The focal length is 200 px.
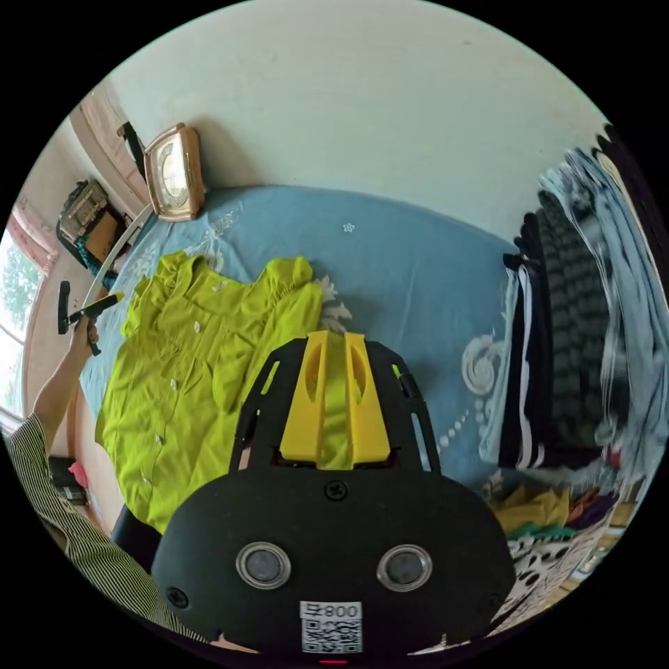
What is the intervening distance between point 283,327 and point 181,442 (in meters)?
0.316

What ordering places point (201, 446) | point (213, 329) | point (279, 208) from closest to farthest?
point (201, 446)
point (213, 329)
point (279, 208)

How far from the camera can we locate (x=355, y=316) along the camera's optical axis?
1.055 ft

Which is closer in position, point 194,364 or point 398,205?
point 194,364

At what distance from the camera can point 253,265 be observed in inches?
15.13

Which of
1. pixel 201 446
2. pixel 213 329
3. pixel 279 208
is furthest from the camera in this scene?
pixel 279 208

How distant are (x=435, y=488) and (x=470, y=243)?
0.474 metres

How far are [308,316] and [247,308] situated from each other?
0.439 ft

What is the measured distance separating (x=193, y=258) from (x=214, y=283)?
4.87 inches

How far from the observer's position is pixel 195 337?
34.8 centimetres

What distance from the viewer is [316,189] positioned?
446 mm

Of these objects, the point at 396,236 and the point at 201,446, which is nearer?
the point at 201,446

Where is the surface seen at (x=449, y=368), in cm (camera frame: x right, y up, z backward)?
(17.9, -4.3, -27.7)

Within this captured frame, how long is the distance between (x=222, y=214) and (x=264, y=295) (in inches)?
16.16

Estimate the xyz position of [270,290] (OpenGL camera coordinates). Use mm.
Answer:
(-119, 92, -334)

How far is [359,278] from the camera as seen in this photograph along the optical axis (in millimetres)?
342

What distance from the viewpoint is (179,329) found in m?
0.360

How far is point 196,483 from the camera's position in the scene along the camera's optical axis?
25.2 cm

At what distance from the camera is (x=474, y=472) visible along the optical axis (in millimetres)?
218

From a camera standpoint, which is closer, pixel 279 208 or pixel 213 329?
pixel 213 329

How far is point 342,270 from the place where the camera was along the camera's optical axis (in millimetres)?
351

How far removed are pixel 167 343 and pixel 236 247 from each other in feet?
0.933

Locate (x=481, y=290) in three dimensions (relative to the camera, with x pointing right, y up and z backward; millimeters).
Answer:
(276, 97, -306)
